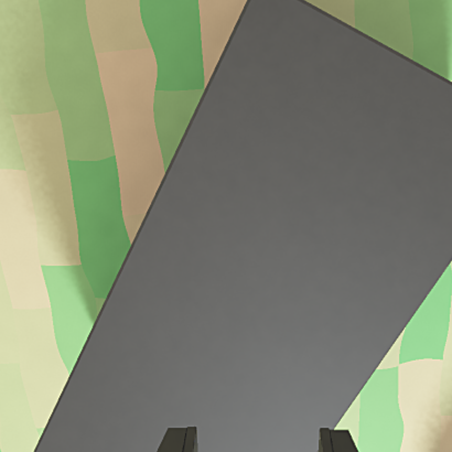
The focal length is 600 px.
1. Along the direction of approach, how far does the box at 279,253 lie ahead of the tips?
5.7 cm
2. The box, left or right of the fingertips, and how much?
0.5 cm right
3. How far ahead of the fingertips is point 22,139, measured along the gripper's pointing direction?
13.8 cm
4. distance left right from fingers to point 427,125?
4.1 cm right
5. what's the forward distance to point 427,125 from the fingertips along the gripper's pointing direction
5.8 cm
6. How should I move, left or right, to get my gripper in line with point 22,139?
left
